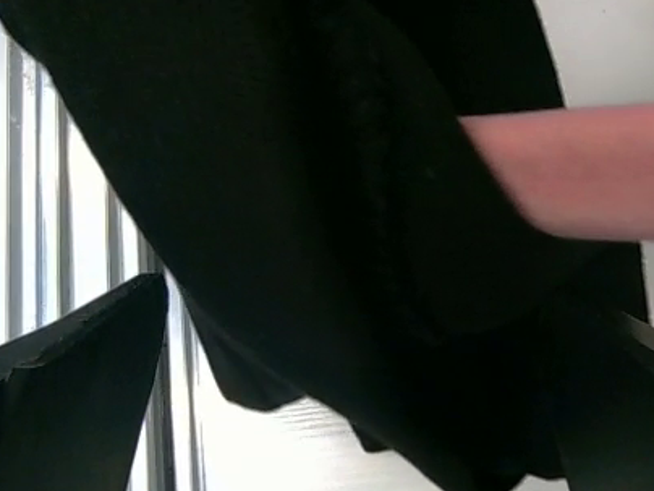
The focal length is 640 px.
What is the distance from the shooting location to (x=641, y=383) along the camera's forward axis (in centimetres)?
9.0

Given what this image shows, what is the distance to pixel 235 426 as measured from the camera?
13.87 inches

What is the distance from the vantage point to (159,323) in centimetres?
14.9

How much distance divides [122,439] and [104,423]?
1.1 centimetres

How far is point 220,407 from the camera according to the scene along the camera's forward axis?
35.5 centimetres

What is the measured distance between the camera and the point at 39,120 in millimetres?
387

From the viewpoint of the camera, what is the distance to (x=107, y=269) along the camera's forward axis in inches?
14.61

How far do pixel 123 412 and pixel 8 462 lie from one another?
4.1cm

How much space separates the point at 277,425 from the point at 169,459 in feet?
0.207

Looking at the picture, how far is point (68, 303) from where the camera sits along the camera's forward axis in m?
0.371

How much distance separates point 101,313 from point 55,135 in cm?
30.6

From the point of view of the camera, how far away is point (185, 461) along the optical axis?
355mm

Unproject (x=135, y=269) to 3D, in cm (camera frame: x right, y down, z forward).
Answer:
(-11.0, 1.3, 37.0)

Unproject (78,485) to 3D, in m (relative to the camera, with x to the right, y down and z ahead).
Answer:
(-0.040, 0.038, 0.105)

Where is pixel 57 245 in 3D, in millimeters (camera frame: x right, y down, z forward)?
(-157, 0, 376)

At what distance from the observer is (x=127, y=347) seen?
0.415 ft

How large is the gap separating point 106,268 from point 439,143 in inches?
12.22

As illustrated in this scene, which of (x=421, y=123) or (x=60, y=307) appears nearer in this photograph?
(x=421, y=123)

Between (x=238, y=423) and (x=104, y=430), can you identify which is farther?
(x=238, y=423)
